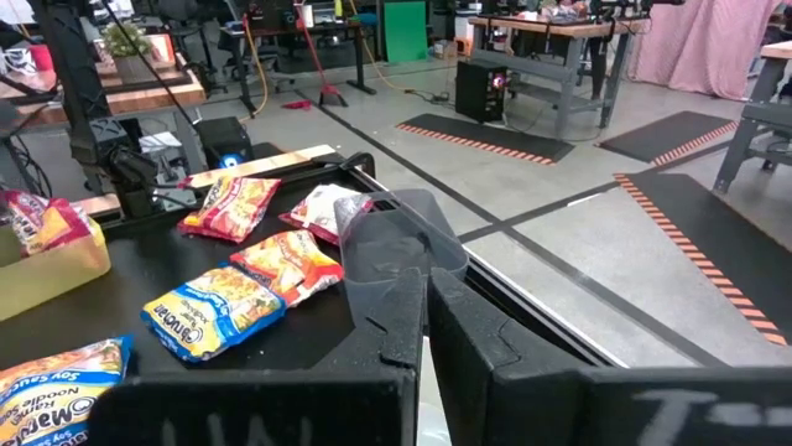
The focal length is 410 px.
Am I, at my fingertips, closer than 6.7 inches to the blue-and-yellow noodle packet at pixel x=220, y=307? No.
